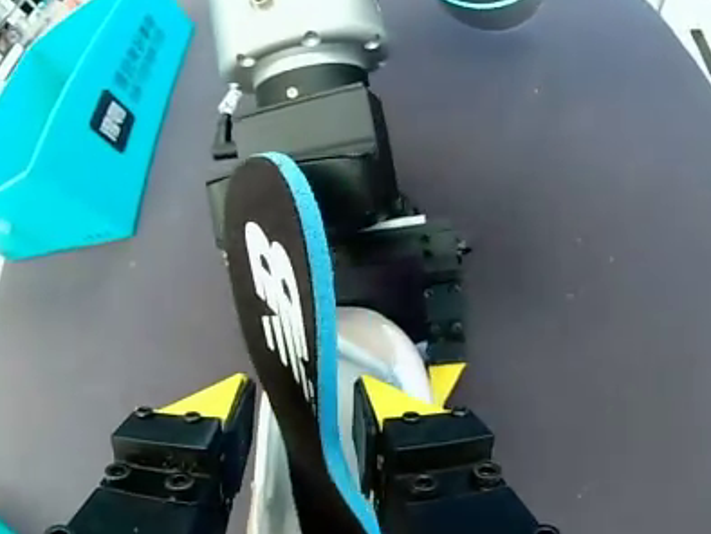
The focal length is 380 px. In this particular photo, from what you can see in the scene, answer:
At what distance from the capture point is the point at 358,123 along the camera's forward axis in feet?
0.502

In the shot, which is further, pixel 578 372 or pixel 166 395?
pixel 166 395

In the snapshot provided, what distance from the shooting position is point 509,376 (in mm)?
228

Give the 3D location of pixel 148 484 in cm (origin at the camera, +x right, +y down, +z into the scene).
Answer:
(-4.2, 4.9, 6.4)

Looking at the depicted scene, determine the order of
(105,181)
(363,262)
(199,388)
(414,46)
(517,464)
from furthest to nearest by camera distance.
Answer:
(414,46) → (105,181) → (199,388) → (517,464) → (363,262)

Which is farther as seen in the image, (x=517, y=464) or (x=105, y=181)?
(x=105, y=181)

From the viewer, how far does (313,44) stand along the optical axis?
0.149m

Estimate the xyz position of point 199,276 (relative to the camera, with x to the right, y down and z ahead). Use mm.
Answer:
(-133, 10, 308)

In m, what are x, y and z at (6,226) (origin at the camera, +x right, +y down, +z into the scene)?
(-0.391, -0.036, 0.296)

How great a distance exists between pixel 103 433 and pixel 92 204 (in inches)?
8.67

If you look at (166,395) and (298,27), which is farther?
(166,395)

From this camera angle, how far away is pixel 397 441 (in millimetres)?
80

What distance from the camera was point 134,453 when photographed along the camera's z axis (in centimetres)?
7.0

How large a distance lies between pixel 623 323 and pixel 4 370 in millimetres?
673

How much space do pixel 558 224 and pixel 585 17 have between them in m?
0.271

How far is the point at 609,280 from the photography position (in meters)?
0.228

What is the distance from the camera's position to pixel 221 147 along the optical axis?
0.682ft

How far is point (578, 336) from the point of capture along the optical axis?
223 millimetres

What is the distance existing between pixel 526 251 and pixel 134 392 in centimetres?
33.7

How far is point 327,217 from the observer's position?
15.8cm

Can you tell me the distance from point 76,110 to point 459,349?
1.211 feet

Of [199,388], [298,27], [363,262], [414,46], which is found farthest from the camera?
[414,46]

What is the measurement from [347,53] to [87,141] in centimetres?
27.6
